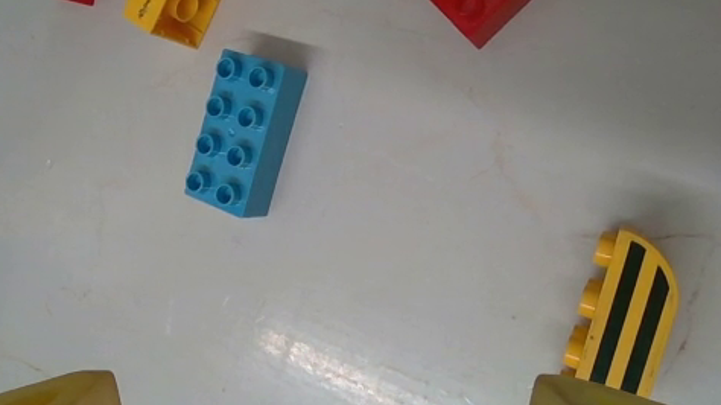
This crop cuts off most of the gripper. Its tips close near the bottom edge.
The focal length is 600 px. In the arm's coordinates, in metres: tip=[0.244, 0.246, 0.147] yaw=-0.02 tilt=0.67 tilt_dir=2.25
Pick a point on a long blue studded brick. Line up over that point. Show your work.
Long blue studded brick: at (253, 104)
Going straight down, the gripper lands at: (492, 294)
Offset right in the image ≈ -0.090 m
Offset up in the image ≈ 0.071 m
Image right, in the arm's axes = (cos(yaw), sin(yaw)) = (cos(-0.02), sin(-0.02)) = (1.000, -0.020)
Image up, in the arm's axes = (-sin(yaw), cos(yaw)) = (0.020, 1.000)
Move = offset right * image right + offset up * image up = -0.090 * (1.000, -0.020) + 0.071 * (0.020, 1.000) = (-0.089, 0.073) m
New position = tip + move = (0.244, 0.246) + (-0.089, 0.073) = (0.155, 0.319) m
Distance to move = sqrt((-0.089)^2 + 0.073^2) = 0.115 m
Lined up before the move (within 0.02 m)? 0.115 >= 0.02, so no
